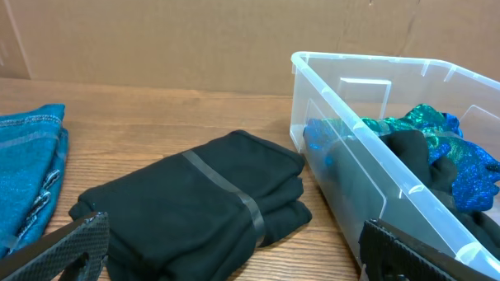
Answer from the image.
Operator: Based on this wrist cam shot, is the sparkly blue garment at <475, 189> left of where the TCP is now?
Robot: no
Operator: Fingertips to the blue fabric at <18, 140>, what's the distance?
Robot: 35.3 cm
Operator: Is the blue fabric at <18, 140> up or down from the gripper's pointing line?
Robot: down
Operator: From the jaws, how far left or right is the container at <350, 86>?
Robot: right by 19.1 cm
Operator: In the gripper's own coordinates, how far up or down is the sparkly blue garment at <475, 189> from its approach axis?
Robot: down by 12.1 cm
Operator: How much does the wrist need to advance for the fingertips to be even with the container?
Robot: 37.0 cm
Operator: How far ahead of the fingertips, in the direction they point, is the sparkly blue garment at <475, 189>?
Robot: 17.7 cm
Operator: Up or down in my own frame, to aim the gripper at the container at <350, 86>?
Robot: down
